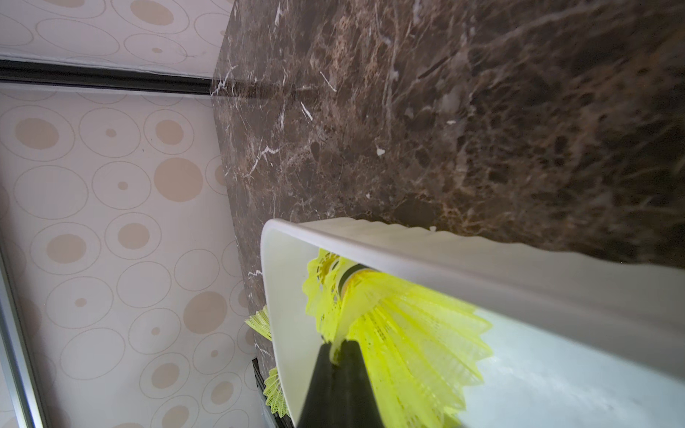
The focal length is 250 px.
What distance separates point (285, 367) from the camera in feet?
0.66

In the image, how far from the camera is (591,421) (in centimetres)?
9.1

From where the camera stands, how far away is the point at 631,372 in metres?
0.08

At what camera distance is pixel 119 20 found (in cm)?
41.4

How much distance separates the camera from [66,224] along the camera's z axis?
0.52 metres

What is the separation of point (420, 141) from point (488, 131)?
0.04 metres

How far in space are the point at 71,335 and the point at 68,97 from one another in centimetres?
47.5

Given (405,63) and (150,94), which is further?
(150,94)

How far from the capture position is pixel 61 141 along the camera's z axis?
20.25 inches

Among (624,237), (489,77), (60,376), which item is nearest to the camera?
(624,237)

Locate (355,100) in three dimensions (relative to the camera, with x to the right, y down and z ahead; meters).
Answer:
(0.009, -0.074, 0.173)

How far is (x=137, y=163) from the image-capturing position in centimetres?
58.3

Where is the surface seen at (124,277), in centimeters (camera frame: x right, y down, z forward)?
(-51.0, 13.9, 57.3)

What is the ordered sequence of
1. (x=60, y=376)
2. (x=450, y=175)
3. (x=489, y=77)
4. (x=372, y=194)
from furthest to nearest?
1. (x=60, y=376)
2. (x=372, y=194)
3. (x=450, y=175)
4. (x=489, y=77)

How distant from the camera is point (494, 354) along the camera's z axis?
0.12m

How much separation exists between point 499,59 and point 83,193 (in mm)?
764

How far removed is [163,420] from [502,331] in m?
0.85

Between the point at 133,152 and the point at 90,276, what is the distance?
0.905ft

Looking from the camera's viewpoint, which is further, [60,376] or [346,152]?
[60,376]

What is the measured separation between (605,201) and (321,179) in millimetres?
183

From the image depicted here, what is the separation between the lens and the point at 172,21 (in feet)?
1.42

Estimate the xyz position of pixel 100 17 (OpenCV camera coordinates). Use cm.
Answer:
(-39.7, -30.2, 40.2)

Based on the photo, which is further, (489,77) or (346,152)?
(346,152)
